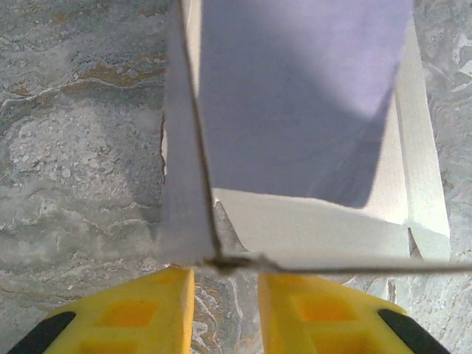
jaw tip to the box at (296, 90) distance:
14.5 cm
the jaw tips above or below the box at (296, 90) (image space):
below
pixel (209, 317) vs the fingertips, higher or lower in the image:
lower
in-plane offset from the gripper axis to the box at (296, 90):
4.7 cm right, 2.6 cm up
